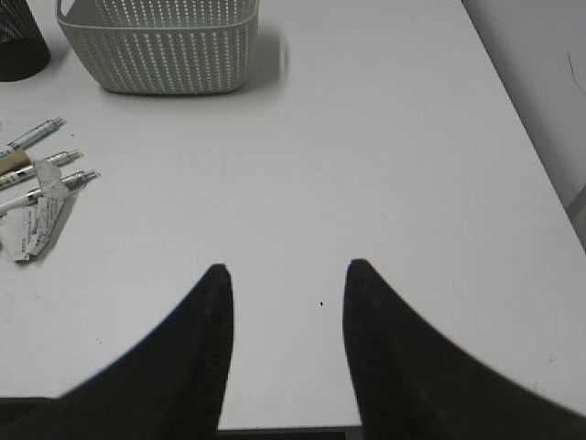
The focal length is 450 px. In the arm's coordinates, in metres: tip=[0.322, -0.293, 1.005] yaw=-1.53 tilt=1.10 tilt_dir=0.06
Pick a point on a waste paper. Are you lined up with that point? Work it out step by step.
Waste paper: at (36, 220)
Going straight down, the gripper lands: below the image
Gap right in the image ≈ -0.229 m
Gap up in the image ≈ 0.190 m
Image right, in the arm's axes = (cos(yaw), sin(yaw)) = (cos(-1.53), sin(-1.53)) = (0.041, -0.999)
Image up, in the arm's axes = (-sin(yaw), cos(yaw)) = (0.999, 0.041)
Move = gap right * image right + gap up * image up = -0.229 * (0.041, -0.999) + 0.190 * (0.999, 0.041) = (0.180, 0.237) m
Target = tip + move = (0.322, -0.293) + (0.180, 0.237) = (0.502, -0.056) m
Length of the move = sqrt(0.180^2 + 0.237^2) = 0.298 m
Lined up (within 0.02 m)? 0.298 >= 0.02, so no
